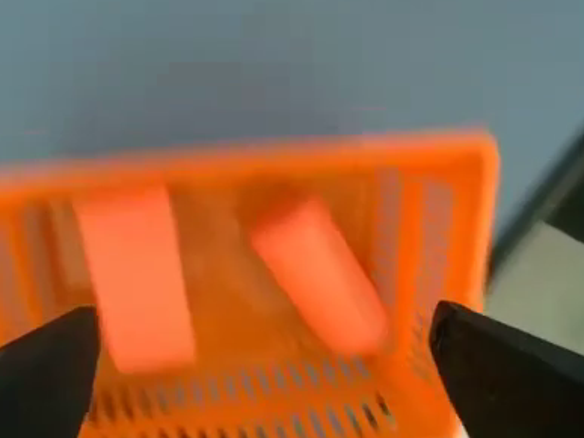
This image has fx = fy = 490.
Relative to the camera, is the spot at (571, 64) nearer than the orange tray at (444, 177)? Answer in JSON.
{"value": false}
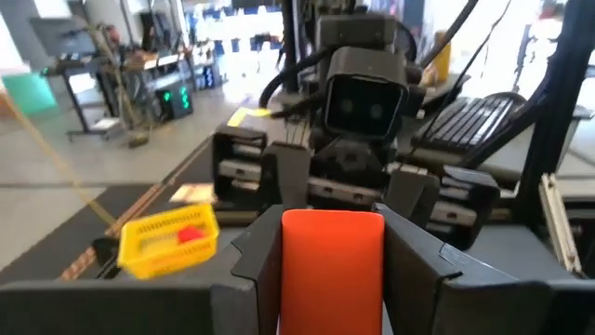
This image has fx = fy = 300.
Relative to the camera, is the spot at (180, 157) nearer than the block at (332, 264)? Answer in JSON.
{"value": false}
